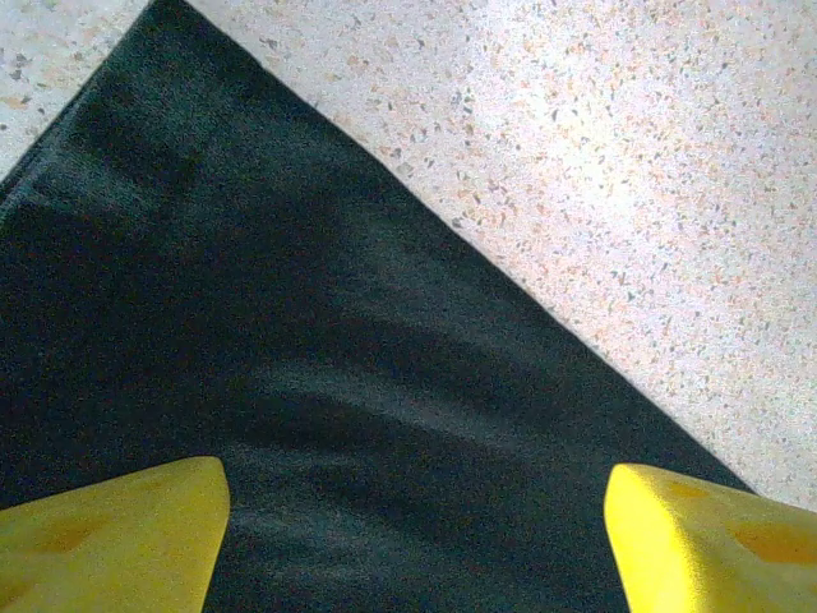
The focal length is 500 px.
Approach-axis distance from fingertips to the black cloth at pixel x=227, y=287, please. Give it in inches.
1.9 inches.
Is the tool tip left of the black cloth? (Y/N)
N.
